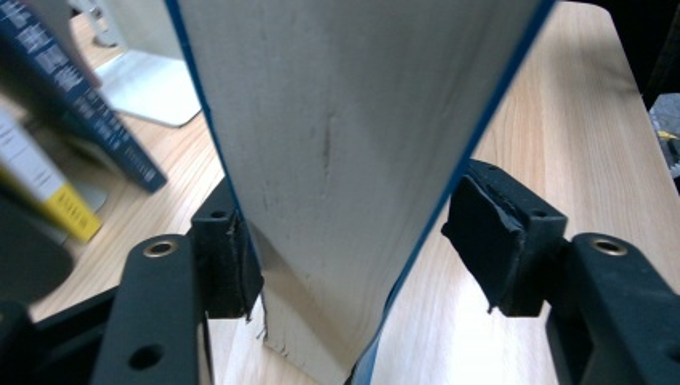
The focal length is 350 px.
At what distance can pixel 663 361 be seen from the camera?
0.149ft

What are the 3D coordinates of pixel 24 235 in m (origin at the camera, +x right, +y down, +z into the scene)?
(-0.149, 0.021, 0.164)

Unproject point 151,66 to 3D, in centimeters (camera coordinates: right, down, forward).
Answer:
(-17.9, -12.0, 32.9)

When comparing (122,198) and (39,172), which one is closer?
(39,172)

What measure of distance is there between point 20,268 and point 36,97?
8.8cm

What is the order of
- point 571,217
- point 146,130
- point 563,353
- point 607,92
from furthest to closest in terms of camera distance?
point 607,92 → point 146,130 → point 571,217 → point 563,353

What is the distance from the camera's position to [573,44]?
36.3 cm

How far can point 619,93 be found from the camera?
0.997 ft

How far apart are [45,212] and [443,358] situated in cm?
21.7

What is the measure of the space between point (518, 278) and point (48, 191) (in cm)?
20.9

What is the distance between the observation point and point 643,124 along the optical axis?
276 mm

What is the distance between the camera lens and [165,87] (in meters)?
0.306

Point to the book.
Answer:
(345,145)

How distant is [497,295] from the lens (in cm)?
7.7

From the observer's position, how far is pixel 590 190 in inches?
9.04

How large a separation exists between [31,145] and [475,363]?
0.756 feet

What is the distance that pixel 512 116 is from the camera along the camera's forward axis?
282 mm

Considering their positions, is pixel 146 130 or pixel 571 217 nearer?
pixel 571 217
